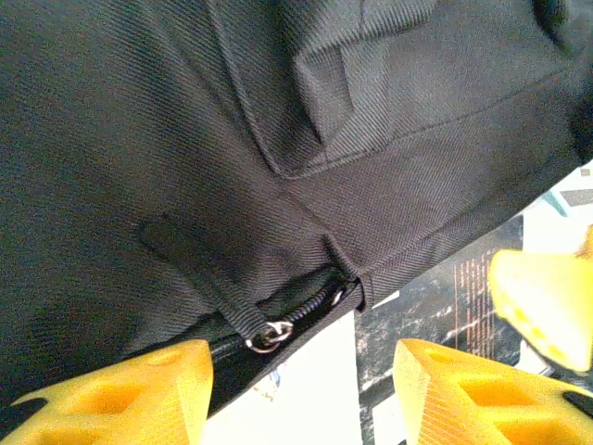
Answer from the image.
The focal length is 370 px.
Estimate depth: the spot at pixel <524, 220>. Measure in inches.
approximately 13.4 in
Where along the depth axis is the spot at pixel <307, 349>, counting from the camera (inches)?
approximately 7.9 in
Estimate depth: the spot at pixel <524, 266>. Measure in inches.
approximately 6.9 in
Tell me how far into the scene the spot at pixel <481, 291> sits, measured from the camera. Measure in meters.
approximately 0.290 m
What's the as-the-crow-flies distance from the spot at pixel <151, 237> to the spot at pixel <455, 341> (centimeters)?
approximately 24.8 cm
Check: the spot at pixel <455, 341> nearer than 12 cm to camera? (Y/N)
N
